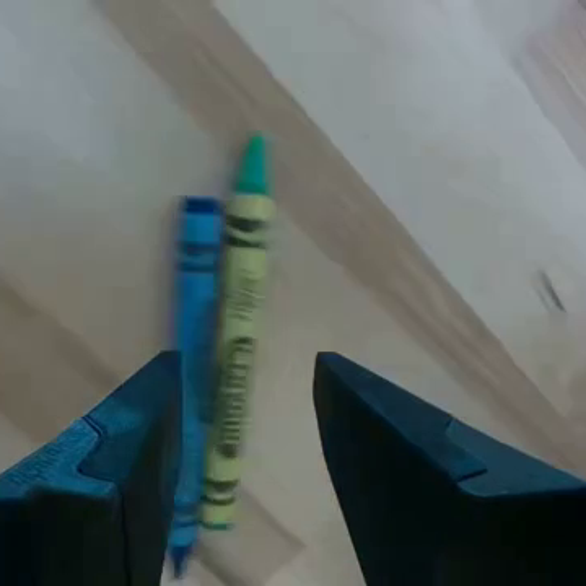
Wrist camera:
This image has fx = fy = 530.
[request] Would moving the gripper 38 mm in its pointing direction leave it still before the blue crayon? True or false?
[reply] False.
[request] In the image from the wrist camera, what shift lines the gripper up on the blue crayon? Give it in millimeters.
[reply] 13 mm to the left and 32 mm up in the end effector's frame.
